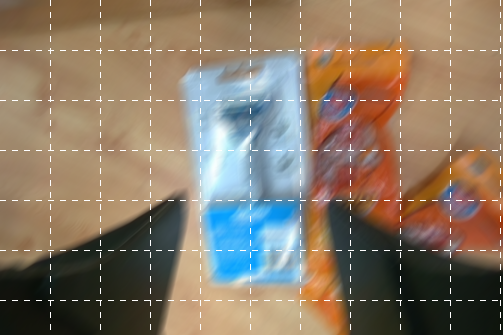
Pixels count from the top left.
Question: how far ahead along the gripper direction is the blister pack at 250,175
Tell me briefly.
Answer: 82 millimeters or so.

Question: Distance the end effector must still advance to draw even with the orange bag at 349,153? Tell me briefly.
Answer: Approximately 71 millimeters.

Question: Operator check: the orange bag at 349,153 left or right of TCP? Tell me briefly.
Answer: My answer: right.

